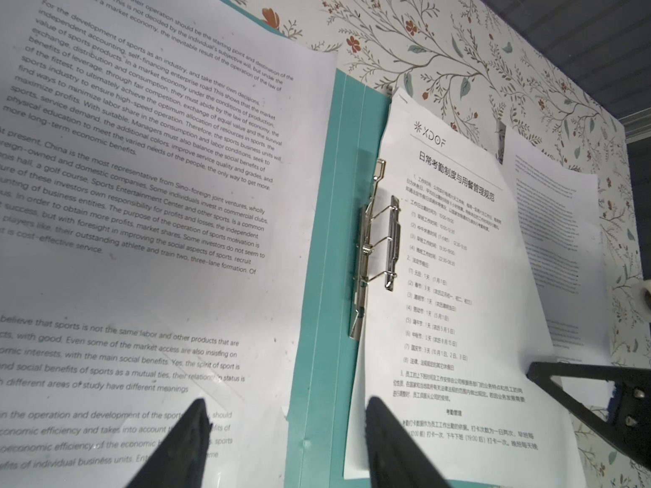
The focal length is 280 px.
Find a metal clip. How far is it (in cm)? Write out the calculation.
Location: (365, 247)
Edge pixels: (357, 248), (399, 252)
Apparent size = sqrt((399 - 357)**2 + (252 - 248)**2) = 42 px
Physical size ~ 3.1 cm
Depth = focal length * physical size / apparent size = 280 * 3.1 / 42 = 20.7 cm
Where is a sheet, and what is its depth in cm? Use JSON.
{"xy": [104, 141], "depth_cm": 15.7}
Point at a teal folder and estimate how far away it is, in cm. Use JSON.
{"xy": [359, 109], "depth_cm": 24.3}
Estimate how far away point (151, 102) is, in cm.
17.0
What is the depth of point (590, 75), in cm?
49.7
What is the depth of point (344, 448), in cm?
19.7
